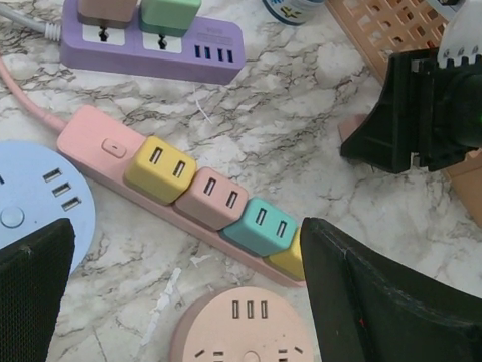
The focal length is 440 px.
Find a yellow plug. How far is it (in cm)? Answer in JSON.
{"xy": [161, 169], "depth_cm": 28.8}
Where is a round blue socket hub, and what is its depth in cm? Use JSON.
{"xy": [10, 187], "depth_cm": 29.2}
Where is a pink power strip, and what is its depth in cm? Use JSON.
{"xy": [99, 142], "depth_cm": 32.5}
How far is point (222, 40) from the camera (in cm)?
39.3
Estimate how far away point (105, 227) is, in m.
0.34
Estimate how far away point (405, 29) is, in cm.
44.8
